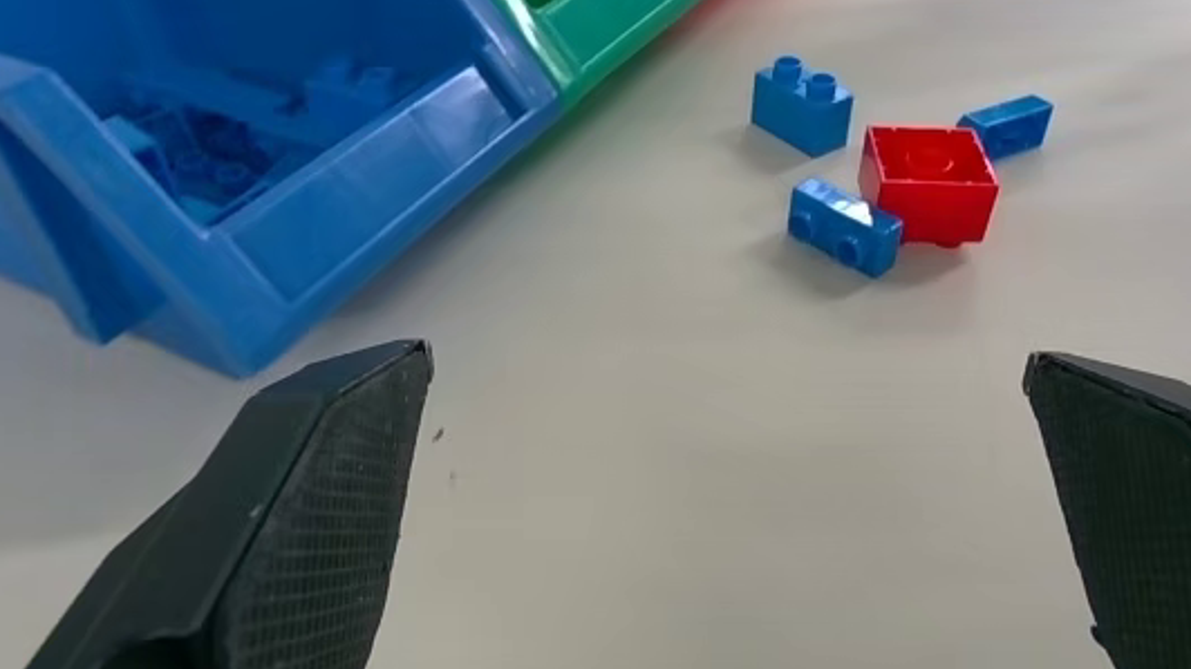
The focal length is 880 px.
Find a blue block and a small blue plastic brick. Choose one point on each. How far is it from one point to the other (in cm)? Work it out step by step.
Blue block: pixel (1008, 128), depth ≈ 28.0 cm
Small blue plastic brick: pixel (798, 104), depth ≈ 28.5 cm
Difference across the image ≈ 6.7 cm
Depth difference = 28.5 - 28.0 = 0.5 cm
Straight-line distance = sqrt(difference across the image^2 + depth difference^2) = sqrt(6.7^2 + 0.5^2) = 6.7 cm
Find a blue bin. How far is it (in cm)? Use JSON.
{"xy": [231, 83], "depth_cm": 29.0}
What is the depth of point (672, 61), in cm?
33.9
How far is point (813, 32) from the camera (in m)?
0.359
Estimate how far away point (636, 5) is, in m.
0.297
